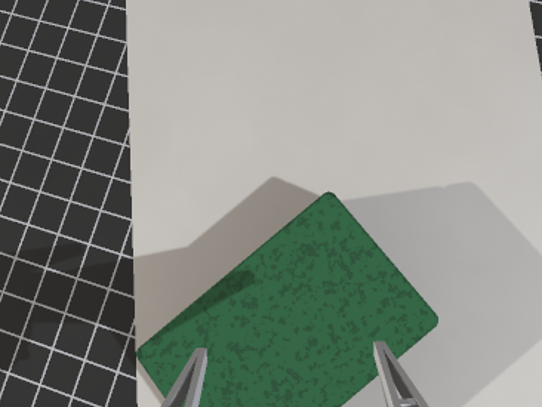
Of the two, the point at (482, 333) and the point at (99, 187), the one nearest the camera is the point at (482, 333).
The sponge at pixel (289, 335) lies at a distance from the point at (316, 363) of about 0.6 inches.
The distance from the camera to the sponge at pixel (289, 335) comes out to 8.2 inches.
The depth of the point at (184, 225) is 10.2 inches.
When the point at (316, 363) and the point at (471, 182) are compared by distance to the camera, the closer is the point at (316, 363).
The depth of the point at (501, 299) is 9.0 inches.
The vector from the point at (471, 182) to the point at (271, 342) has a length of 4.6 inches.
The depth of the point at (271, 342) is 8.3 inches.
